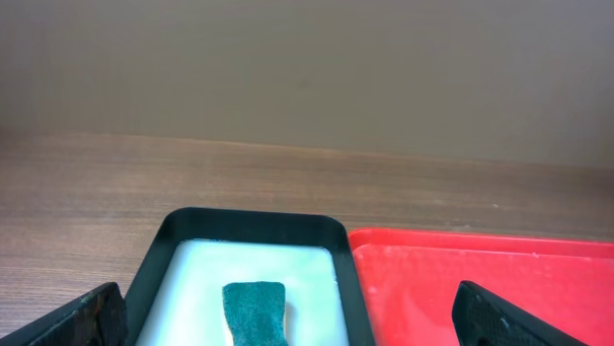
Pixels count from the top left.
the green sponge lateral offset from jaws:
left by 3.1 centimeters
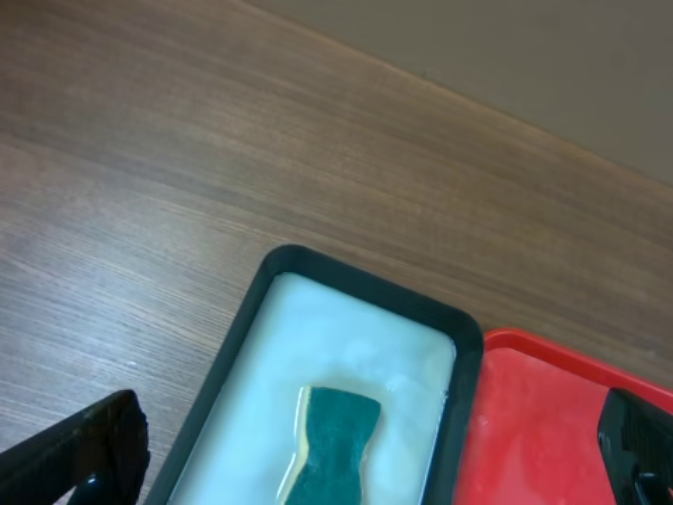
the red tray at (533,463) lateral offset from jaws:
right by 13.0 centimeters
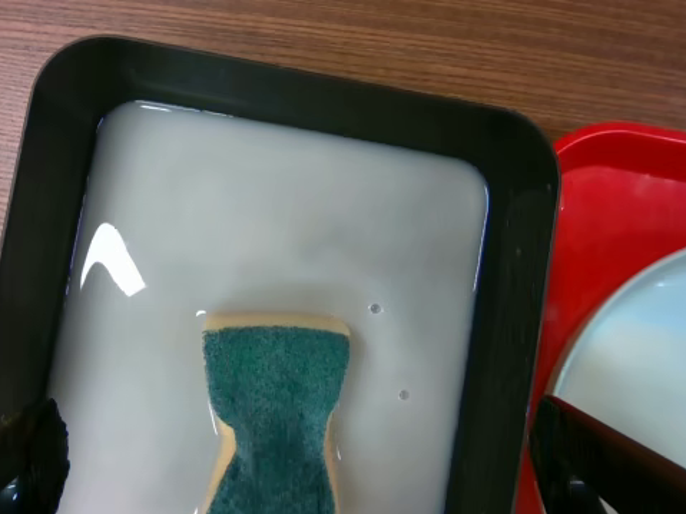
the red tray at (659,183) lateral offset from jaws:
right by 16.3 centimeters
